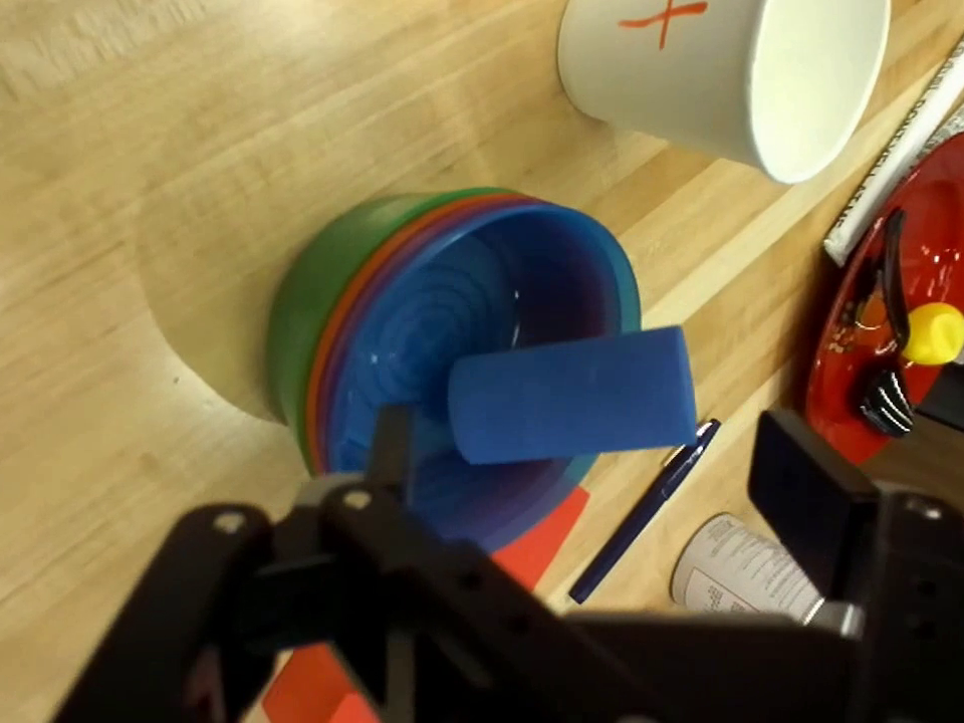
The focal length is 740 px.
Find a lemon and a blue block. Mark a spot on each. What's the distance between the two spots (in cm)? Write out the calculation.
Lemon: pixel (933, 335), depth ≈ 56.8 cm
Blue block: pixel (570, 396), depth ≈ 22.5 cm
Offset in the image plane ≈ 33.4 cm
Depth offset = 56.8 - 22.5 = 34.3 cm
Straight-line distance = √(offset in the image plane² + depth offset²) = √(33.4² + 34.3²) = 47.9 cm
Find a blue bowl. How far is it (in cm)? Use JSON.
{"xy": [425, 321], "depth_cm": 25.0}
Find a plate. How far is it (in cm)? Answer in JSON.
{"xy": [945, 230], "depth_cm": 56.5}
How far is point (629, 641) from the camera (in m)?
0.090
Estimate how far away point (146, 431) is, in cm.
23.0
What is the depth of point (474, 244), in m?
0.244
